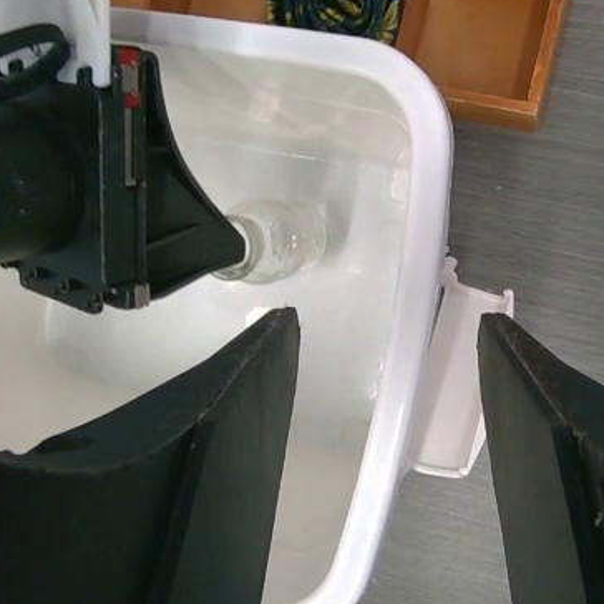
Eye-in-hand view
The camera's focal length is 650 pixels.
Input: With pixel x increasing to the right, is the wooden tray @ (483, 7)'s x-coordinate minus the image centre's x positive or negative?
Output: Positive.
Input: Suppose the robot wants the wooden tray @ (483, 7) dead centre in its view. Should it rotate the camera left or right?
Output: Right.
